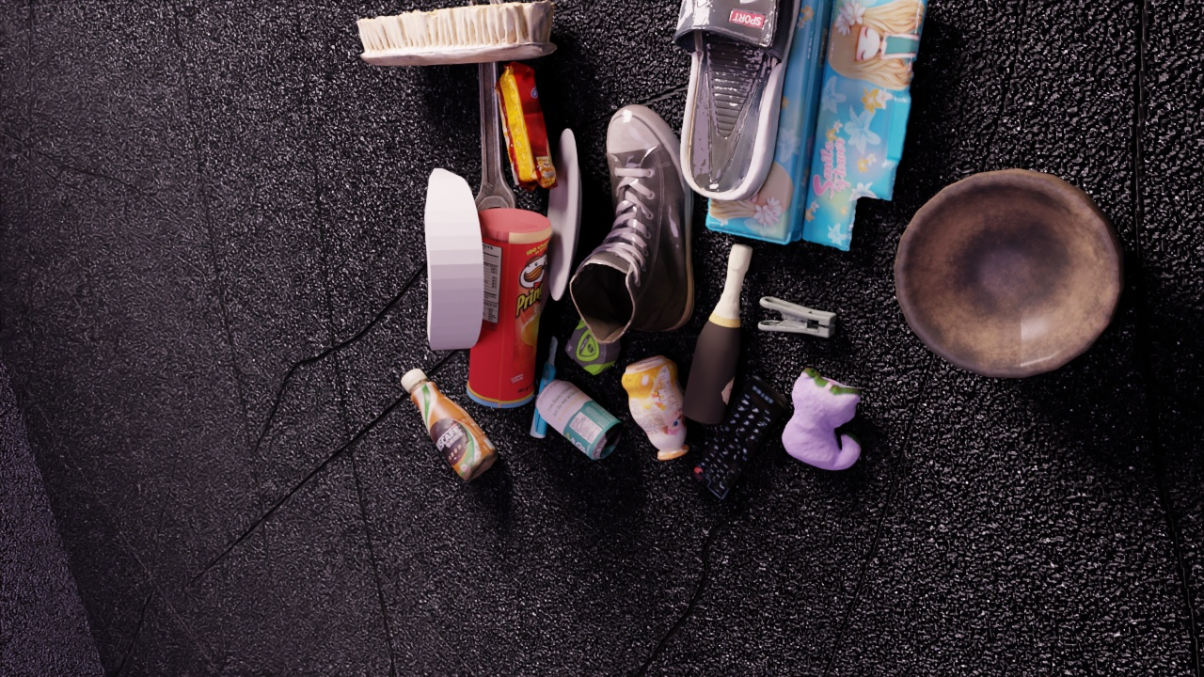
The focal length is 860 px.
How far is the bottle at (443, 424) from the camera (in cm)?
116.1
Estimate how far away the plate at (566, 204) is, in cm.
90.8
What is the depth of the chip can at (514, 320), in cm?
98.0
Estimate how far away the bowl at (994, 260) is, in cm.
68.3
